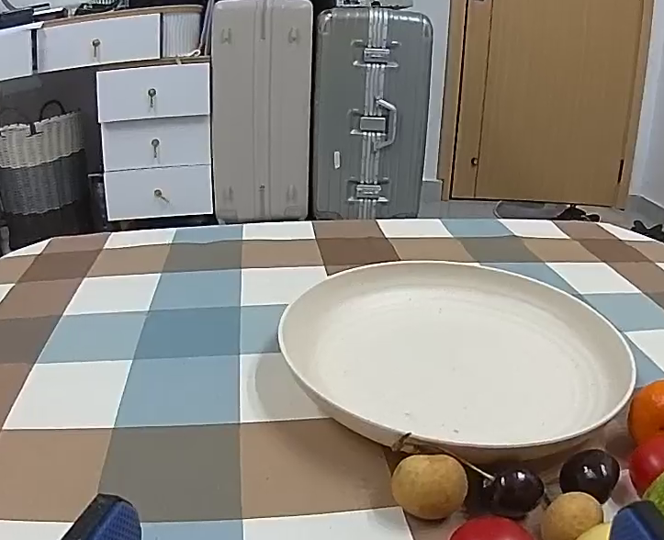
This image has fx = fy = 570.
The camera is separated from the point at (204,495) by 10.3 in.
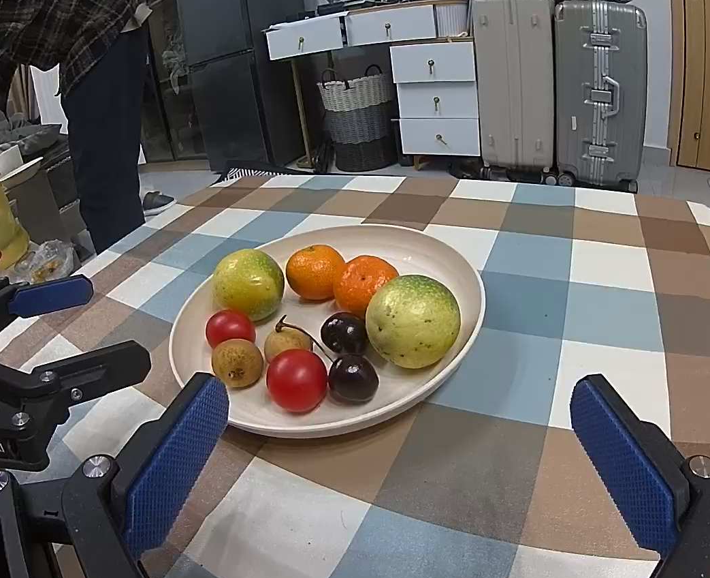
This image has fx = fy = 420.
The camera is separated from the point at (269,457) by 8.3 in.
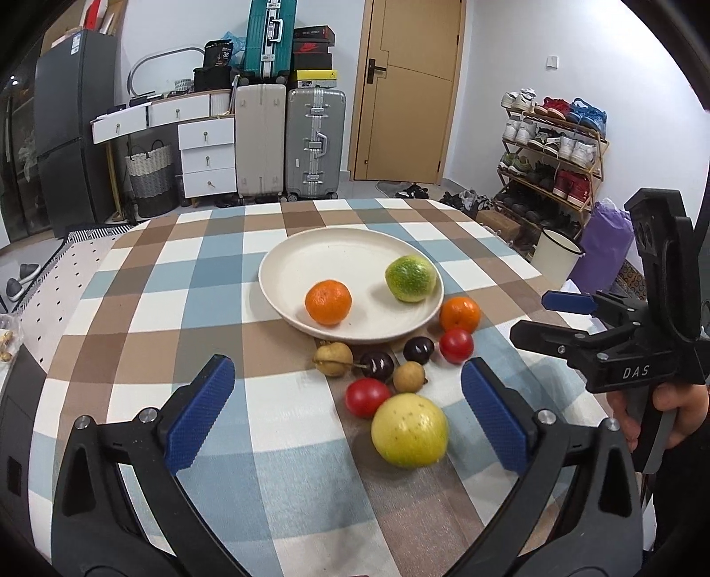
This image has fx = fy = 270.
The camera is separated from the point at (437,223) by 22.8 in.
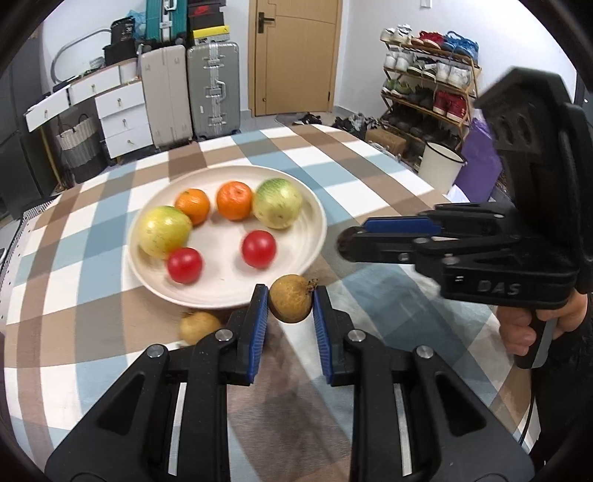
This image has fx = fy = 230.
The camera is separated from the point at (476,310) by 7.6 in.
